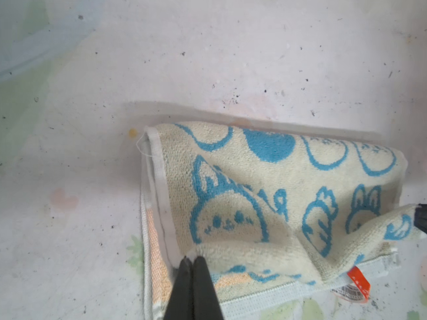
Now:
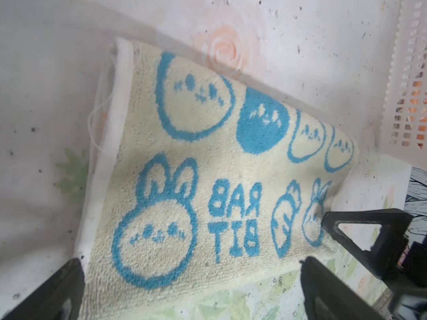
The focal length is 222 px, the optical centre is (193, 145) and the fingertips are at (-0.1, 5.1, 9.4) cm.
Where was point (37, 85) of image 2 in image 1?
[114, 198]
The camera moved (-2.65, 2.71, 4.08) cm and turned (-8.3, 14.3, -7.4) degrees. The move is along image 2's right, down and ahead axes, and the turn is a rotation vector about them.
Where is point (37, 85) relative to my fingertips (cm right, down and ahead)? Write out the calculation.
Match in image 1: (114, 198)
Lens distortion: small, but non-square pixels can throw off triangulation
Estimated depth ≈ 9.4 cm
Right of the camera ≈ -6.6 cm
Down from the camera ≈ -2.4 cm
From the fingertips = (right, down, depth) − fingertips = (-6.6, -2.4, 9.4) − (-0.1, 5.1, 9.4) = (-6.5, -7.5, 0.0) cm
Between the fingers? no
